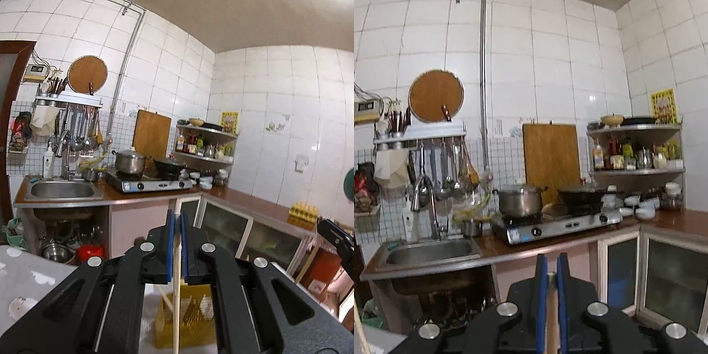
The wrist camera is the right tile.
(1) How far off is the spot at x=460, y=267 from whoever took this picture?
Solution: 3.3 ft.
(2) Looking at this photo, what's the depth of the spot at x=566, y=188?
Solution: 5.1 ft.
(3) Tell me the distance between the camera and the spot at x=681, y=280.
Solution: 3.8 ft.
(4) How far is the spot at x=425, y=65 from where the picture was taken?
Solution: 4.9 ft.
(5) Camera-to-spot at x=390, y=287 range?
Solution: 3.5 ft.
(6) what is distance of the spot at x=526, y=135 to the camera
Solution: 5.7 ft.
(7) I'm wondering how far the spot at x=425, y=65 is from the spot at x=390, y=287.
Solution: 4.5 ft.
